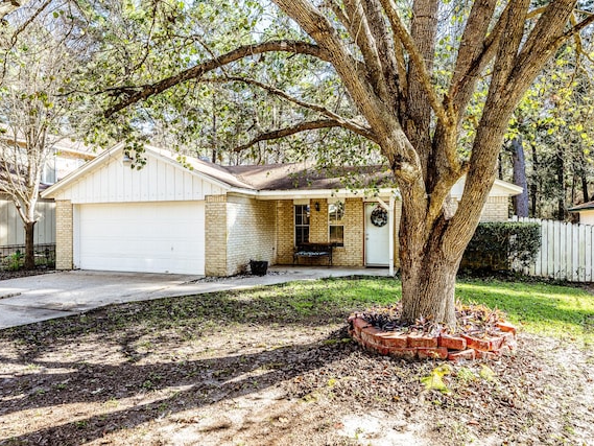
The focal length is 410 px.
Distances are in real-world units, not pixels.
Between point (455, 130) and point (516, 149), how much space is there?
16.9m

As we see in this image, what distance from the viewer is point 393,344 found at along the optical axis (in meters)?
4.25

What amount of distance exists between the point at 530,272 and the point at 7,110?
15.8 m

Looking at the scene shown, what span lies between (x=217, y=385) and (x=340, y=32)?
5252 mm

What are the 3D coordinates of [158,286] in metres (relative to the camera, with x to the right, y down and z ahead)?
(-3.42, 1.57, 10.23)

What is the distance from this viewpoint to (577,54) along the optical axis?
508 cm

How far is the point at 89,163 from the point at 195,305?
23.9 feet

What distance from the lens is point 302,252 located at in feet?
46.7

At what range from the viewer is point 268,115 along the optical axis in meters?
7.46

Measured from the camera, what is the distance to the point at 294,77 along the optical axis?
22.2 ft

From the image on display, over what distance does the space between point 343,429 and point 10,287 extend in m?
10.2

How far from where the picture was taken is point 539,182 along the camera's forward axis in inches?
971

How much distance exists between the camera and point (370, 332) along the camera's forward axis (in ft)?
14.7

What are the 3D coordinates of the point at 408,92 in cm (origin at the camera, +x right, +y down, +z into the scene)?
(131, -153, 479)

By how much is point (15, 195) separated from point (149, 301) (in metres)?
7.78

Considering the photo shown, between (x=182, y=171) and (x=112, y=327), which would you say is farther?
(x=182, y=171)

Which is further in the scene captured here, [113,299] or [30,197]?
[30,197]

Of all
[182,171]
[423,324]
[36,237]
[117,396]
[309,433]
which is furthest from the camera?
[36,237]

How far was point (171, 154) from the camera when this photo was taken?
41.1 ft

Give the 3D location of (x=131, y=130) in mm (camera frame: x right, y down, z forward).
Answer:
(-2409, -1351, 6026)

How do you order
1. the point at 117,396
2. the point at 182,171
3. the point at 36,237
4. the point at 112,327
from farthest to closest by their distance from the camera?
the point at 36,237
the point at 182,171
the point at 112,327
the point at 117,396

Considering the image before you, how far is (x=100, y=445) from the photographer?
2.91 metres

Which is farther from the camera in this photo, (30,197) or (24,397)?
(30,197)
